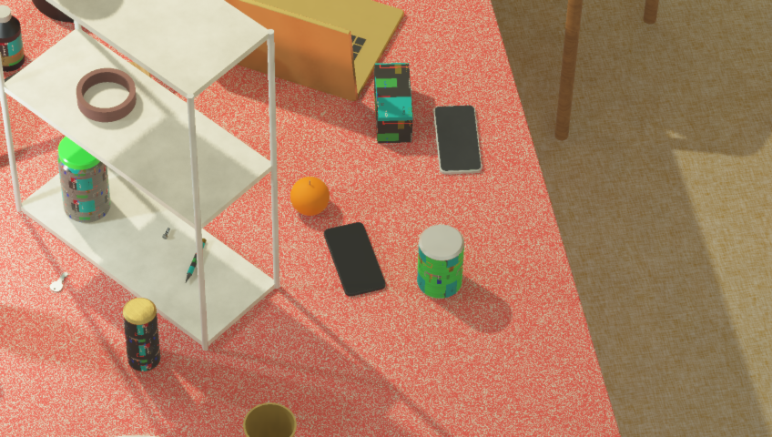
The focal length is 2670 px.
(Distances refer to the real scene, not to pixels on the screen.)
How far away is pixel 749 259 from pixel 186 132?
1.47 metres

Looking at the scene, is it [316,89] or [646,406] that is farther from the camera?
[646,406]

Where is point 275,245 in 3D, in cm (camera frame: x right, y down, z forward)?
(-17.8, 4.3, 429.9)

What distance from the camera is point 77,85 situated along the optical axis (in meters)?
4.21

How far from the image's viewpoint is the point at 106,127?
13.743 feet

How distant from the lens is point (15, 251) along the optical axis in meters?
4.43

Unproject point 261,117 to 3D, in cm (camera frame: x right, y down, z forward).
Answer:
(-21.5, -17.4, 462.1)

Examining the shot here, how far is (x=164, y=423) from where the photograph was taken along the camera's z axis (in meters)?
4.22

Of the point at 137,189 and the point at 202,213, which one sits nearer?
the point at 202,213

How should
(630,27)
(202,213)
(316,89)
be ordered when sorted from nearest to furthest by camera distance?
(202,213) < (316,89) < (630,27)

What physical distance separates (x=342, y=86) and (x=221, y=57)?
0.75 meters

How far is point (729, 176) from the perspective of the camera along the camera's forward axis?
534.6cm

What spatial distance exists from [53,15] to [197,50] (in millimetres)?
926

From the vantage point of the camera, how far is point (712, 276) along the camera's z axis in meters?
5.19

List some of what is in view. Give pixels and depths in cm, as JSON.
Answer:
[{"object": "can", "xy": [141, 334], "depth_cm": 419.7}, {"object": "jar", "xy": [83, 183], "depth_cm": 436.6}]

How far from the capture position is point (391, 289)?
4.39 meters

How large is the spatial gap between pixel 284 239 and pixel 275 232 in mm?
180

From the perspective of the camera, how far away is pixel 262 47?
15.123ft
